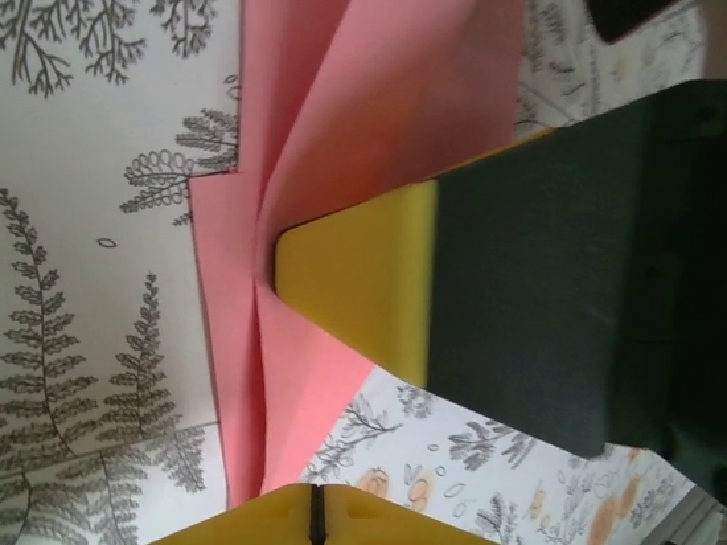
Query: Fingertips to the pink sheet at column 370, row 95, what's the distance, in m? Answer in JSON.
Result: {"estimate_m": 0.092}
